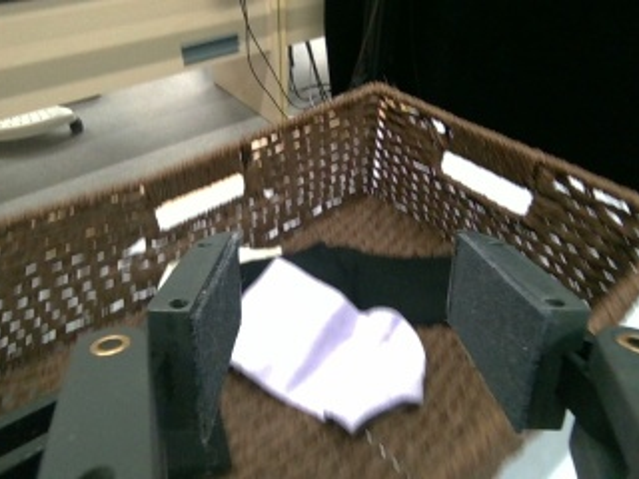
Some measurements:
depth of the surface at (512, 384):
80 millimetres
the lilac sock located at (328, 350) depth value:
305 millimetres
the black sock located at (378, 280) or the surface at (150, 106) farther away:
The surface at (150, 106)
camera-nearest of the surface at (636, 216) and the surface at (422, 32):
The surface at (636, 216)
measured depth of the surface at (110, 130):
1793 millimetres
